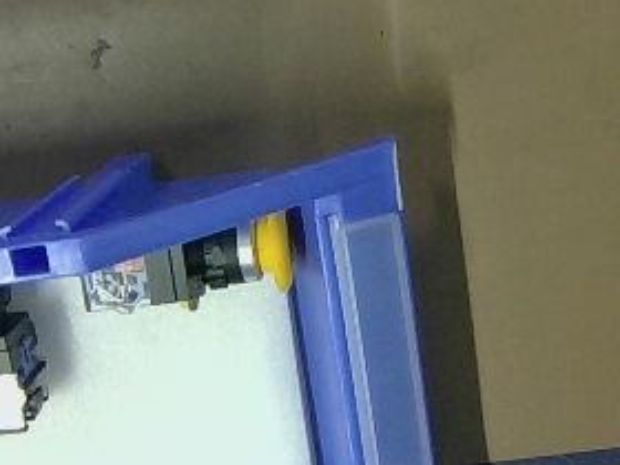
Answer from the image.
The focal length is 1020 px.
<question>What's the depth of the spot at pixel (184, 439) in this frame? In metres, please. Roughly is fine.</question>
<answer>0.44</answer>
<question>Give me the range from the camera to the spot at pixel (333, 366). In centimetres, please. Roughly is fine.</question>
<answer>39</answer>
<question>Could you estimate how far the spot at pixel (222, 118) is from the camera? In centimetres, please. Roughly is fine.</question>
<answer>43</answer>
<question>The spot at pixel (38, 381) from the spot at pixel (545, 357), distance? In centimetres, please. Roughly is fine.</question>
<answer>22</answer>
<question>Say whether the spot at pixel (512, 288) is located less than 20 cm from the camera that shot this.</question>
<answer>No.</answer>
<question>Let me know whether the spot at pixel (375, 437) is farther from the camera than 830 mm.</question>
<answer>No.</answer>
